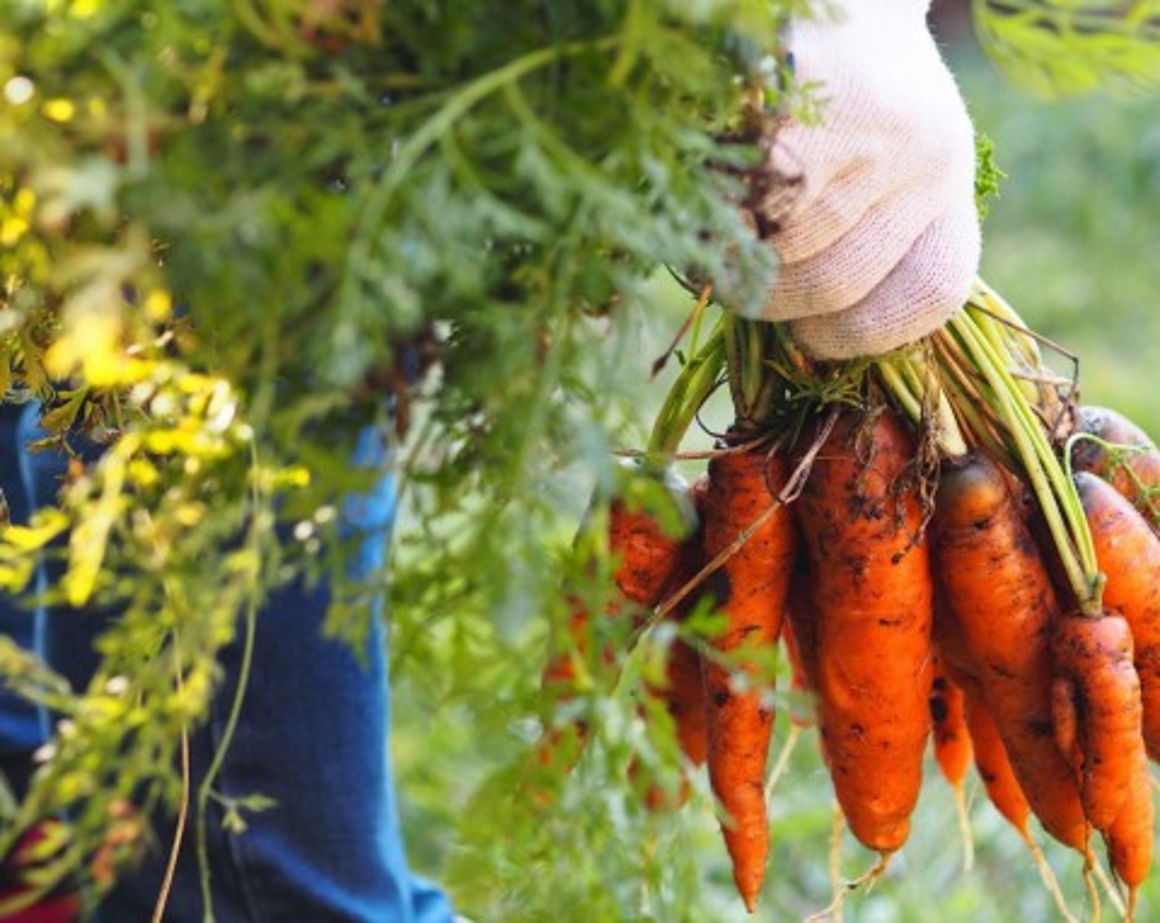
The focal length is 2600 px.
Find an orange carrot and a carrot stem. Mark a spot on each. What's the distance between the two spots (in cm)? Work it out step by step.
Orange carrot: at (743, 629), depth ~ 91.3 cm
Carrot stem: at (1035, 462), depth ~ 91.5 cm
Difference in the image plane ~ 11.9 cm
Depth difference = 91.5 - 91.3 = 0.2 cm
Straight-line distance = sqrt(difference in the image plane**2 + depth difference**2) = sqrt(11.9**2 + 0.2**2) = 11.9 cm
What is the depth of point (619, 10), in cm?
67.9
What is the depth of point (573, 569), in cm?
72.2
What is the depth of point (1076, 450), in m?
0.97
